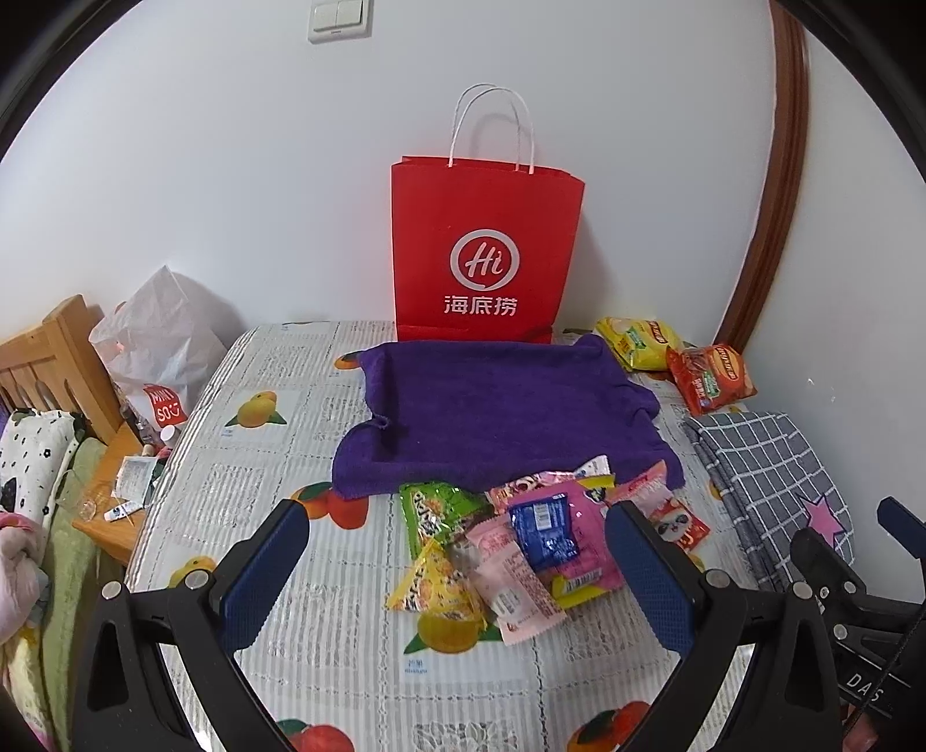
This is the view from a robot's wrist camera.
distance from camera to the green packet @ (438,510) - 292 millimeters
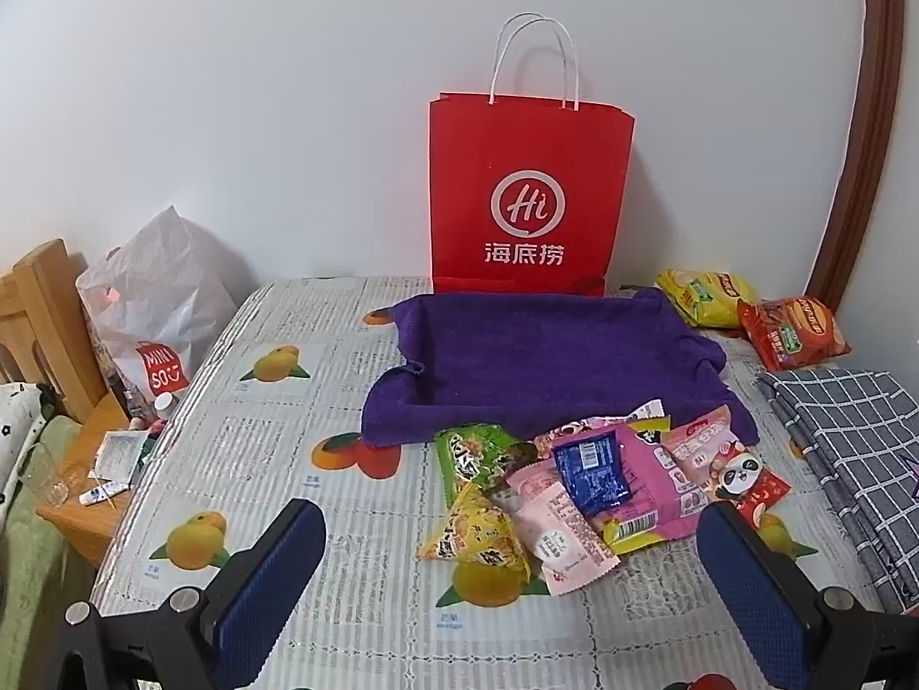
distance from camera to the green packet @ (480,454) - 347 millimeters
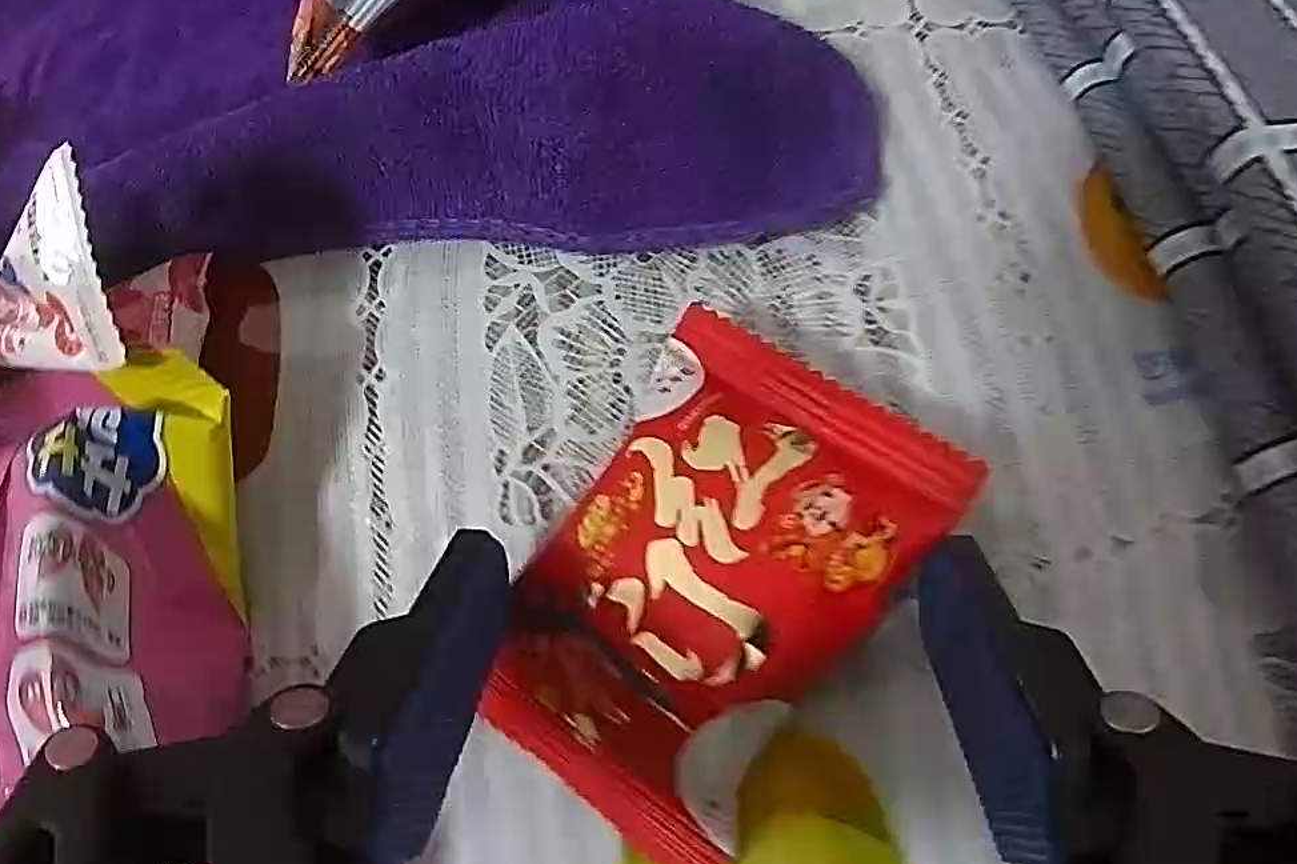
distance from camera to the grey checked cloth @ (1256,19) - 130 millimeters
